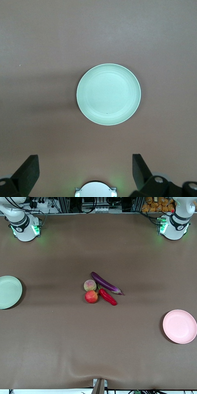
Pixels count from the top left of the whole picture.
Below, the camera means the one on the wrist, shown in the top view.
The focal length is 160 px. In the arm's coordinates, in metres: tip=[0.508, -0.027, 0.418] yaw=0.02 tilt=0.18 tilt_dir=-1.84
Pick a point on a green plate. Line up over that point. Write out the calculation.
Green plate: pixel (108, 94)
Where the gripper would land: (97, 82)
Offset right in the picture ≈ 0.037 m
Offset up in the picture ≈ -0.043 m
Picture right, in the arm's axes = (cos(yaw), sin(yaw)) = (cos(0.02), sin(0.02)) = (1.000, 0.020)
Picture up, in the arm's axes = (-sin(yaw), cos(yaw)) = (-0.020, 1.000)
Move = offset right · picture right + offset up · picture up = 0.037 · (1.000, 0.020) + (-0.043) · (-0.020, 1.000) = (0.038, -0.042) m
New position = tip + move = (0.508, -0.027) + (0.038, -0.042) = (0.546, -0.069) m
Length of the move = √(0.038² + (-0.042)²) = 0.057 m
Lined up before the move (within 0.02 m)? 0.057 ≥ 0.02, so no
